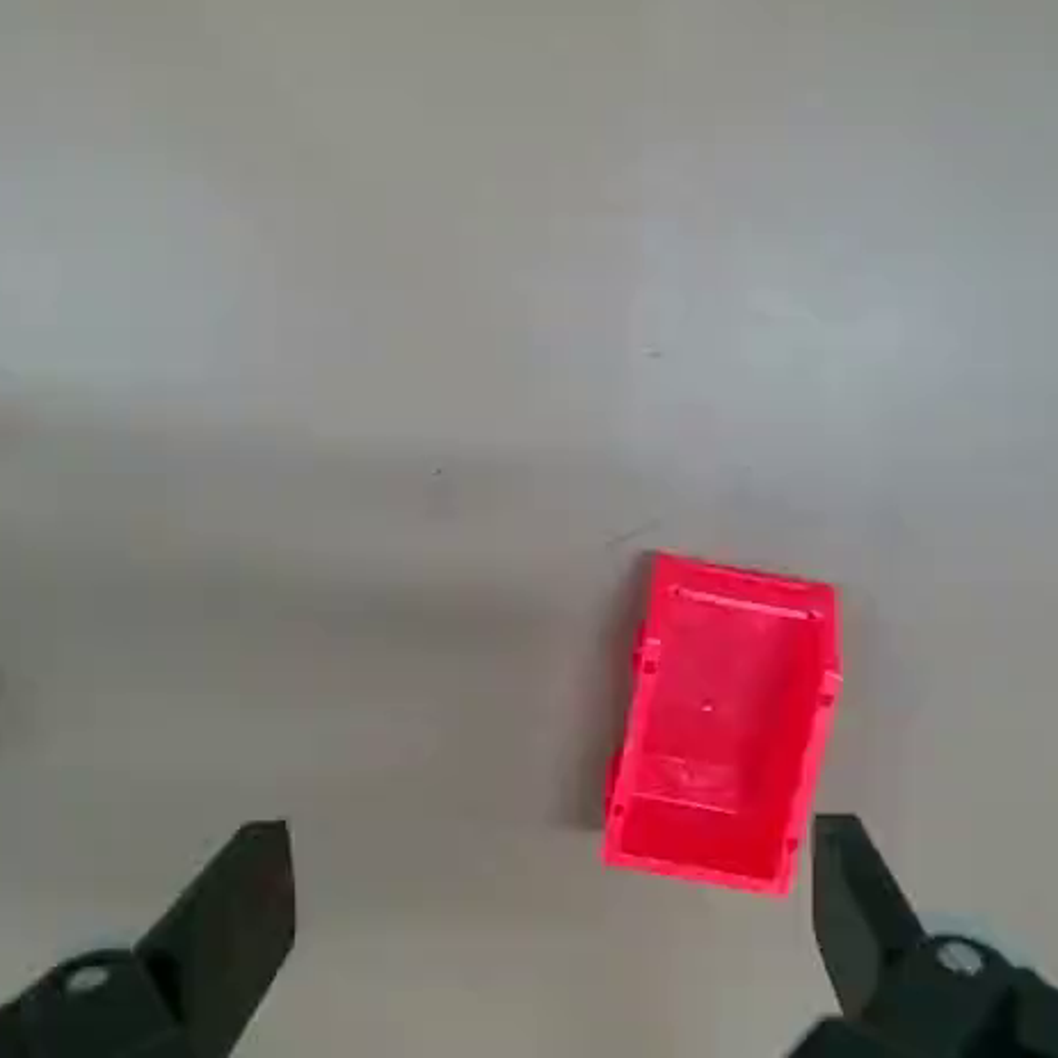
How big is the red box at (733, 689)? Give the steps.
Actual size ≈ 18.9 cm
Endpoints: (697, 881), (756, 571)
Size in pixels = √((756 − 697)² + (881 − 571)²) = 316 px
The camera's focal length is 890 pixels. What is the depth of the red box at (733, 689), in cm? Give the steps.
Distance = focal length × actual size ÷ size in pixels = 890 × 18.9 ÷ 316 = 53.2 cm
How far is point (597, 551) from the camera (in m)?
0.561
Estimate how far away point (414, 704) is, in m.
0.579
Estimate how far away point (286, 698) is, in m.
0.580
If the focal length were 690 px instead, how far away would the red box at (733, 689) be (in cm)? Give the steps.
Distance = focal length × actual size ÷ size in pixels = 690 × 18.9 ÷ 316 = 41.3 cm
